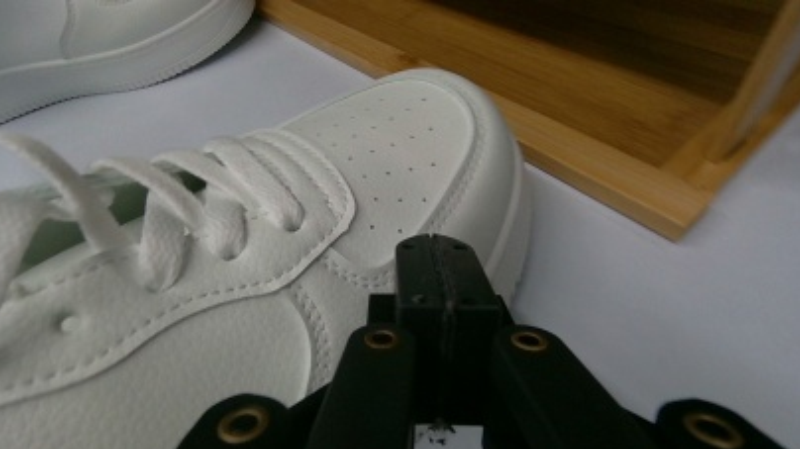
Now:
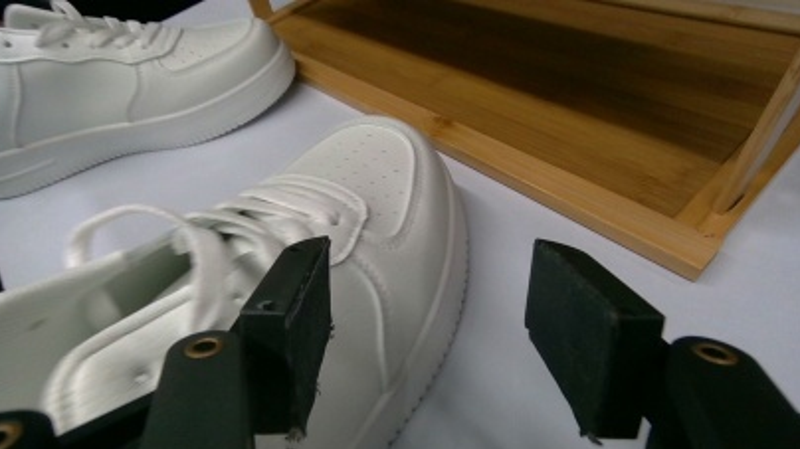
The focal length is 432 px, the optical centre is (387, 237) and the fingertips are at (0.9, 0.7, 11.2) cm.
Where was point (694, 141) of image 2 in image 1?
[693, 80]
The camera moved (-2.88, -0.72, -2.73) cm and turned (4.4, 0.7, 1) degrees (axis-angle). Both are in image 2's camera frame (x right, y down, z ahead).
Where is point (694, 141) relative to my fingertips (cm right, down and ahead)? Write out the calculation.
Same point in image 1: (693, 80)
Lens distortion: small
Without the rotation = (693, 80) rotated by (-4.4, -0.7, -1) degrees = (675, 113)
Parallax in y = 113 - 141 = -28 px
Pixels from centre = 113 - 237 = -124 px
Depth = (focal length * move down - pixels from centre * move ahead) / parallax = (432 * (-0.72) - (-124) * (-2.73)) / (-28) = (-311.04 - 338.52) / (-28) = -649.56 / (-28) = 23.2 cm
Right of the camera: about 16.7 cm
Down from the camera: about -5.2 cm
From the fingertips = (right, down, depth) - fingertips = (16.7, -5.2, 23.2) - (0.9, 0.7, 11.2) = (15.8, -5.9, 12.0) cm
Between the fingers? no
